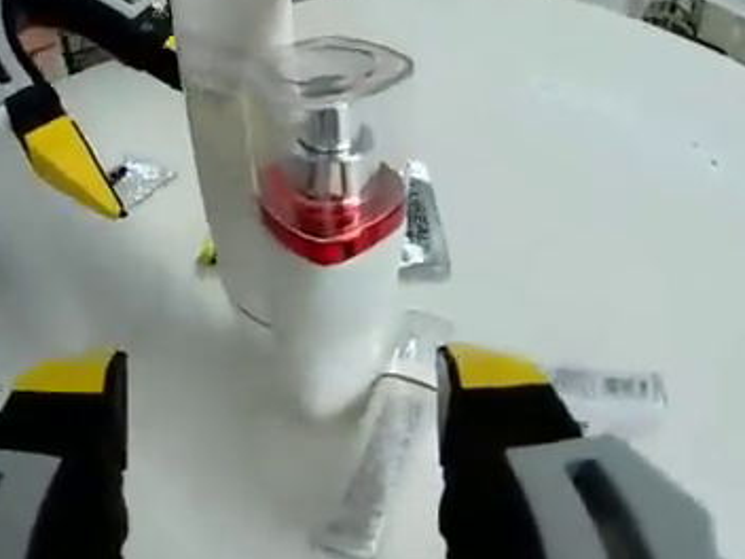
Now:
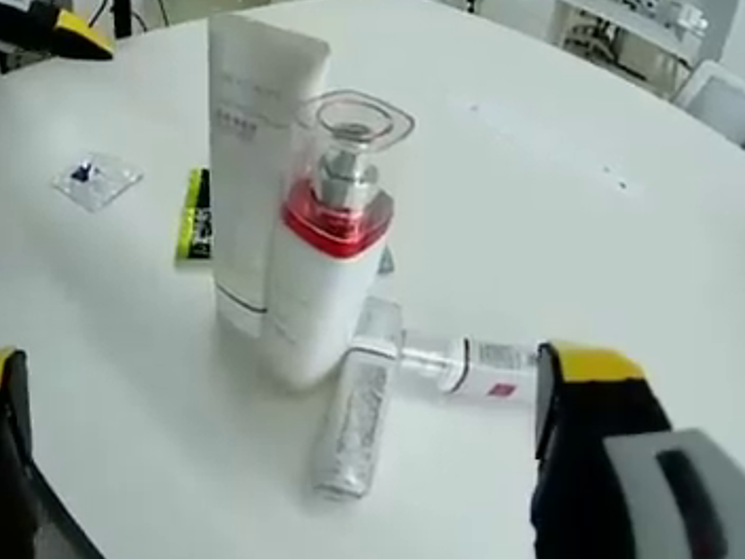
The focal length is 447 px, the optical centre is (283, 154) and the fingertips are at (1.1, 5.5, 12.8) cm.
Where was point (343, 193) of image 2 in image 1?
[328, 173]
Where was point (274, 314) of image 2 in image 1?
[277, 329]
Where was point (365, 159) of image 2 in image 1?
[350, 121]
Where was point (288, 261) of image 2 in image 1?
[276, 263]
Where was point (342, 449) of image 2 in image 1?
[359, 500]
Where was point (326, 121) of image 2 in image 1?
[297, 77]
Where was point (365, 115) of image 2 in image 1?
[346, 62]
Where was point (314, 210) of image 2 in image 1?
[289, 198]
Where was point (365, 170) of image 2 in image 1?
[354, 137]
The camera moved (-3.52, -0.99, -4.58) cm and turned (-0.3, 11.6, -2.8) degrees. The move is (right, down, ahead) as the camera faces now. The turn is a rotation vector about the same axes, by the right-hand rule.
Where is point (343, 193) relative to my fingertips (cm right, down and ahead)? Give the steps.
Same point in image 1: (328, 173)
Lens distortion: small
With the camera's turn undone = (328, 173) rotated by (0.3, -11.6, 2.8) degrees = (236, 171)
Parallax in x = 236 − 343 = -107 px
Pixels from centre = 236 − 283 = -47 px
Depth = (focal length × move right − pixels from centre × move ahead) ÷ parallax = (447 × (-3.52) − (-47) × (-4.58)) ÷ (-107) = (-1573.44 − 215.26) ÷ (-107) = -1788.7 ÷ (-107) = 16.7 cm
Right of the camera = (x − centre x) × depth ÷ focal length = (343 − 283) × 16.7 ÷ 447 = 2.2 cm
Down from the camera = (y − centre y) × depth ÷ focal length = (193 − 154) × 16.7 ÷ 447 = 1.5 cm
From the fingertips = (right, down, depth) − fingertips = (2.2, 1.5, 16.7) − (1.1, 5.5, 12.8) = (1.1, -4.0, 3.9) cm
Between the fingers? no
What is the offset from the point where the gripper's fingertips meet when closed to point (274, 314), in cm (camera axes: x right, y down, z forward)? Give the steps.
Same point in image 1: (277, 329)
Lens distortion: small
With the camera's turn undone = (277, 329) rotated by (0.3, -11.6, 2.8) degrees = (176, 328)
Parallax in x = 176 − 274 = -98 px
Pixels from centre = 176 − 283 = -107 px
Depth = (focal length × move right − pixels from centre × move ahead) ÷ parallax = (447 × (-3.52) − (-107) × (-4.58)) ÷ (-98) = (-1573.44 − 490.06) ÷ (-98) = -2063.5 ÷ (-98) = 21.1 cm
Right of the camera ≈ -0.5 cm
Down from the camera ≈ 7.9 cm
From the fingertips = (right, down, depth) − fingertips = (-0.5, 7.9, 21.1) − (1.1, 5.5, 12.8) = (-1.6, 2.4, 8.3) cm
Between the fingers? no
